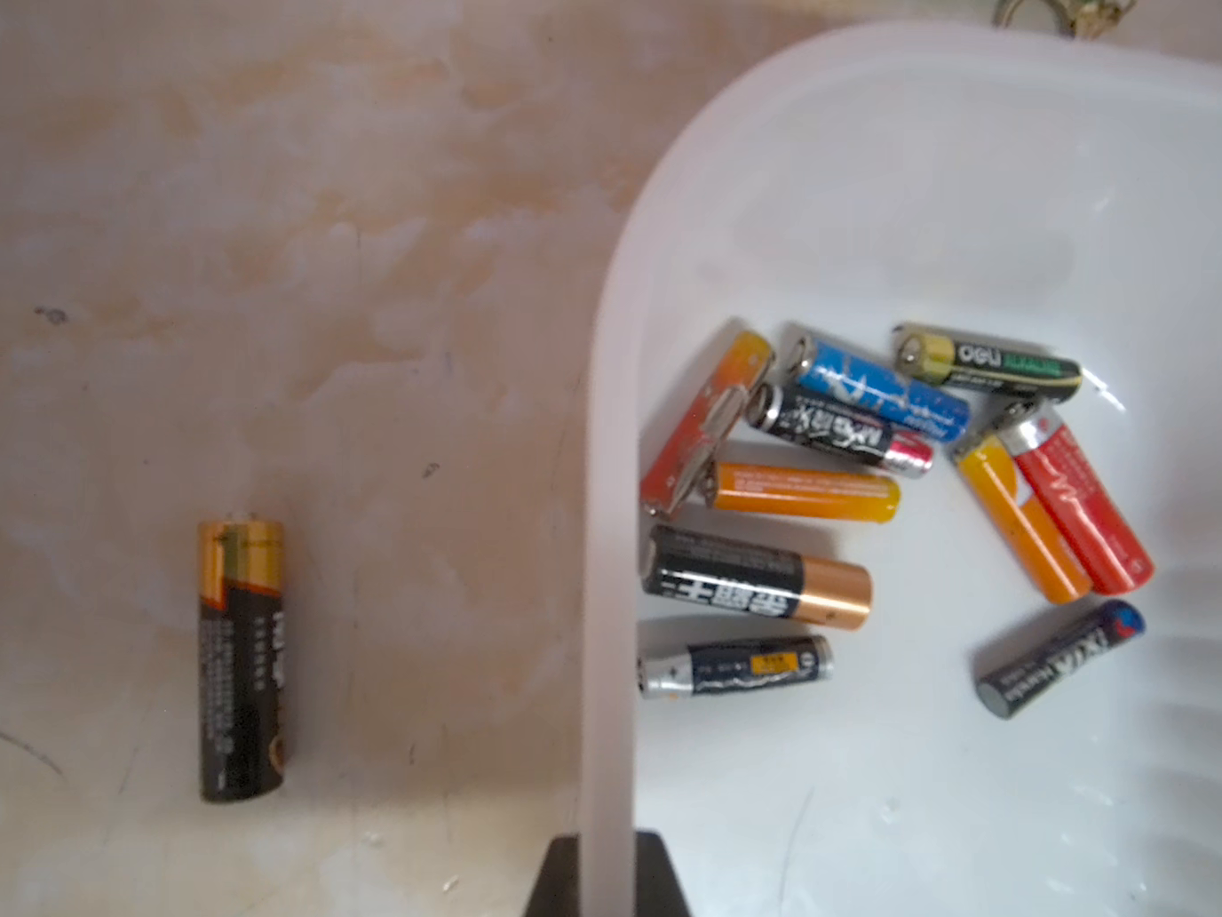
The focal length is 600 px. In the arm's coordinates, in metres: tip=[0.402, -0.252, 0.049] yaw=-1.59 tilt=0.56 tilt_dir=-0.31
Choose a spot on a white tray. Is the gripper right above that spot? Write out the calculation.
White tray: pixel (1133, 875)
Where the gripper would land: (568, 783)
Gap right in the picture ≈ 0.144 m
Gap up in the picture ≈ -0.028 m
Picture right, in the arm's axes = (cos(yaw), sin(yaw)) = (cos(-1.59), sin(-1.59)) = (-0.019, -1.000)
Picture up, in the arm's axes = (-sin(yaw), cos(yaw)) = (1.000, -0.019)
Move = gap right · picture right + gap up · picture up = 0.144 · (-0.019, -1.000) + (-0.028) · (1.000, -0.019) = (-0.031, -0.143) m
Target = tip + move = (0.402, -0.252) + (-0.031, -0.143) = (0.371, -0.395) m
Length of the move = √((-0.031)² + (-0.143)²) = 0.146 m
Lined up (within 0.02 m)? 0.146 ≥ 0.02, so no
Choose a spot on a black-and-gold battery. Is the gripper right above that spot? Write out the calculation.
Black-and-gold battery: pixel (239, 542)
Where the gripper would land: (568, 783)
Gap right in the picture ≈ -0.064 m
Gap up in the picture ≈ 0.049 m
Picture right, in the arm's axes = (cos(yaw), sin(yaw)) = (cos(-1.59), sin(-1.59)) = (-0.019, -1.000)
Picture up, in the arm's axes = (-sin(yaw), cos(yaw)) = (1.000, -0.019)
Move = gap right · picture right + gap up · picture up = -0.064 · (-0.019, -1.000) + 0.049 · (1.000, -0.019) = (0.050, 0.063) m
Target = tip + move = (0.402, -0.252) + (0.050, 0.063) = (0.452, -0.189) m
Length of the move = √(0.050² + 0.063²) = 0.080 m
Lined up (within 0.02 m)? 0.080 ≥ 0.02, so no
